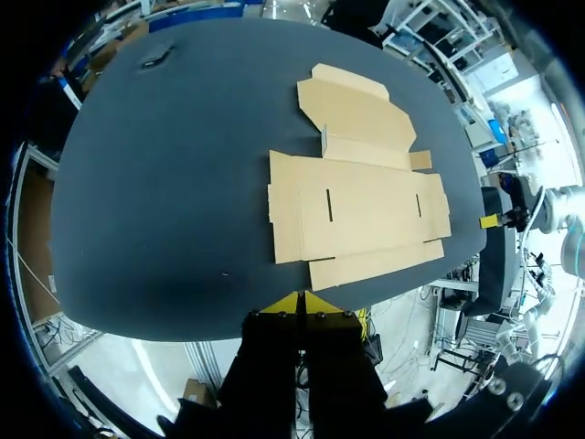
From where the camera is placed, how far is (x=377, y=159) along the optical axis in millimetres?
296

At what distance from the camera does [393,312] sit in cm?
116.6

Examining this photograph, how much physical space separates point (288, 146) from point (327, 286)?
193mm

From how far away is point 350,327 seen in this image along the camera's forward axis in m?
0.068

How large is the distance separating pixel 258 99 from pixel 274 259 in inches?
9.35

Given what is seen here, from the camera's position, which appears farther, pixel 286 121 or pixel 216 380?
pixel 216 380

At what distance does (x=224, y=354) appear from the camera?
2.497ft

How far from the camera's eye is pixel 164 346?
705 mm

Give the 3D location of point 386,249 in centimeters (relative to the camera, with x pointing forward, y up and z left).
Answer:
(28.0, -3.6, -13.3)

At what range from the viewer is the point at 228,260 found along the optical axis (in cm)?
21.0

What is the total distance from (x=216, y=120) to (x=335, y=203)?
0.208 metres

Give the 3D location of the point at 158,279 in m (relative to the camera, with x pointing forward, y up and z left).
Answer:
(0.179, -0.064, 0.172)

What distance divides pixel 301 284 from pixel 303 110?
25.1 cm

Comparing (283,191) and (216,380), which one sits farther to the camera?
(216,380)

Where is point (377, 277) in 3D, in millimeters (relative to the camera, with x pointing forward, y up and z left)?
(273, -79, -118)

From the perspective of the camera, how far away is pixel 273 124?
246mm

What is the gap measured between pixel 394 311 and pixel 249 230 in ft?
4.401

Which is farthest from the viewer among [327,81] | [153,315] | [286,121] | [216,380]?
[216,380]

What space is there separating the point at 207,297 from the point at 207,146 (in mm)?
189

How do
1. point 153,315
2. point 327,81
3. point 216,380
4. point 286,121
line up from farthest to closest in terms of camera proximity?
1. point 216,380
2. point 327,81
3. point 286,121
4. point 153,315

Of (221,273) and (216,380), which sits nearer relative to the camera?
(221,273)

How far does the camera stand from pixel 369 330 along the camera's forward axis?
3.591 ft

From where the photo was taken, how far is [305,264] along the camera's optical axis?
0.240 m
